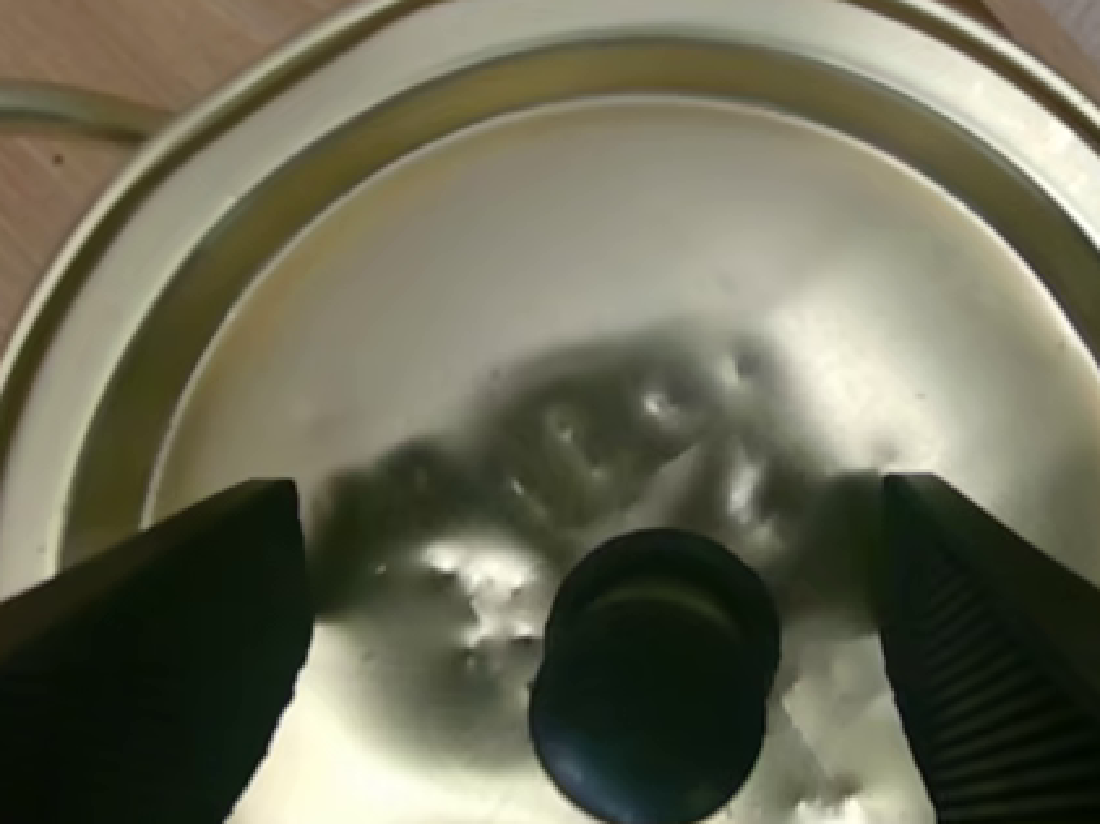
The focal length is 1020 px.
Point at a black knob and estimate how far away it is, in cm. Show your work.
Pixel: (658, 679)
Edge pixels: (544, 653), (764, 708)
Apparent span = √((764 - 544)² + (708 - 653)²) = 227 px
Physical span ≈ 2.2 cm
Depth = focal length · physical span / apparent span = 1020 · 2.2 / 227 = 9.9 cm
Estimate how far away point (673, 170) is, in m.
0.13
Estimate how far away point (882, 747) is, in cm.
12.3
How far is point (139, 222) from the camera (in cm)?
12.3
